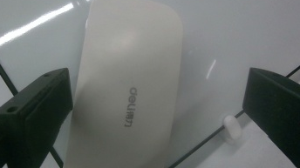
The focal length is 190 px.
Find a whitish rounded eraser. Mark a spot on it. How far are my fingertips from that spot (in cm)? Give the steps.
Where the fingertips would meet: at (153, 76), depth ≈ 11.4 cm
Whitish rounded eraser: at (127, 90), depth ≈ 11.4 cm
Forward = object depth − fingertip depth = 11.4 − 11.4 = 0.0 cm
Right of the fingertips ≈ -1.6 cm
Down from the fingertips ≈ 0.8 cm
Total distance = √(forward² + right² + down²) = √(0.0² + (-1.6)² + 0.8²) = 1.8 cm
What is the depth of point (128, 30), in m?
0.12
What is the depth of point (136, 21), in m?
0.12
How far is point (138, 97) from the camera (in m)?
0.12
